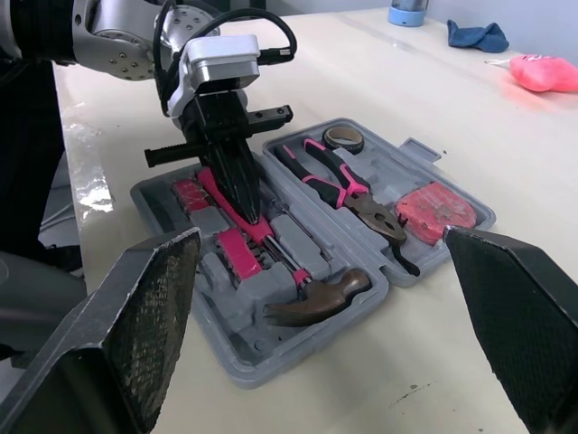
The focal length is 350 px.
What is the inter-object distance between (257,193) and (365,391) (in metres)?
0.154

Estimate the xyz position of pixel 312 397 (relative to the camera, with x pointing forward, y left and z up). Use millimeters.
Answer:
(194, -14, -100)

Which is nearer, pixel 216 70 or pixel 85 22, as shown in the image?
pixel 216 70

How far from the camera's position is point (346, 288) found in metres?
0.231

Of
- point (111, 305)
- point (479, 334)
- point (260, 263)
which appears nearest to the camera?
point (111, 305)

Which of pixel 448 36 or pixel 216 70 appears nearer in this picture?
pixel 216 70

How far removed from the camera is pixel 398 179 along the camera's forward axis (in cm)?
32.9

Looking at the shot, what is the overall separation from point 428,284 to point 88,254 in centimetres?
25.1

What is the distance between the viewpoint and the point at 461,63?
613mm

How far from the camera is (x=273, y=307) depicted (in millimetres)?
220

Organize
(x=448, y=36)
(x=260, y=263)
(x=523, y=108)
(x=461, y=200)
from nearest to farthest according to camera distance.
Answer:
1. (x=260, y=263)
2. (x=461, y=200)
3. (x=523, y=108)
4. (x=448, y=36)

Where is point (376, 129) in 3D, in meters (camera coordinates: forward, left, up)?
(0.417, -0.104, 0.102)

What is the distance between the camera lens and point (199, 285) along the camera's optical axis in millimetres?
234

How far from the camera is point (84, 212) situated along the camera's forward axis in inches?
11.73

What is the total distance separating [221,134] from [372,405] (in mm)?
206

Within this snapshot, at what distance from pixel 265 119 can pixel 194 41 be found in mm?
81

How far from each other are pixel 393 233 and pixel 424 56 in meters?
0.501

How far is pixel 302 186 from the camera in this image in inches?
12.01

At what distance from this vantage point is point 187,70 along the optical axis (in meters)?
0.236

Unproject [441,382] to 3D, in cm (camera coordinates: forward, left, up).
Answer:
(20.3, -8.9, -9.7)

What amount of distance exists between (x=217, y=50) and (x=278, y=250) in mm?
138

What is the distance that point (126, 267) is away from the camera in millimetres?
69

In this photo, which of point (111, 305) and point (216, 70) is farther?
point (216, 70)
